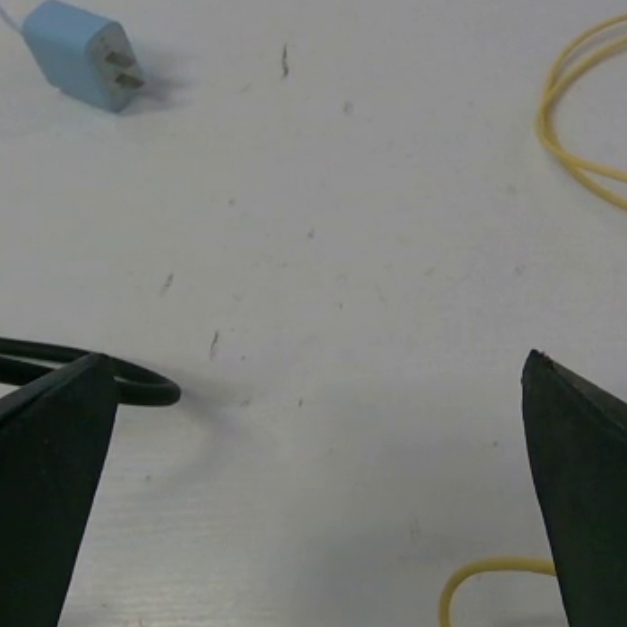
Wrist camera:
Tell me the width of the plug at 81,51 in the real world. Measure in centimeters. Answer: 5.9
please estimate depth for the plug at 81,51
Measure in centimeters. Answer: 31.9
